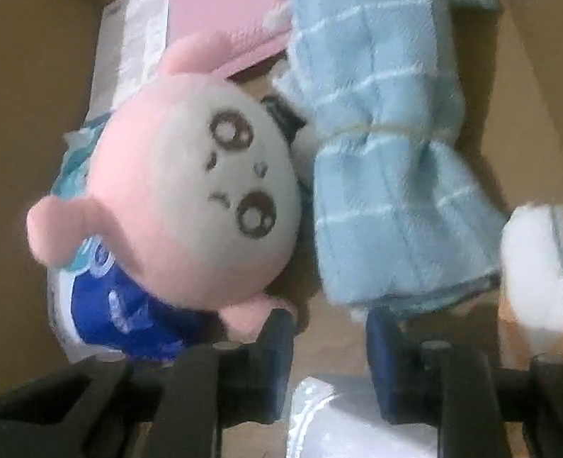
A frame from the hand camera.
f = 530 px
The estimated distance from the surface at <348, 50> to the surface at <393, 389> is 14 centimetres.
From the viewpoint of this photo, the surface at <543, 191> is 18 centimetres away.
The distance from the camera to the surface at <269, 404> is 9 centimetres.
Seen from the camera, the surface at <8, 317> lies at a depth of 24 centimetres.
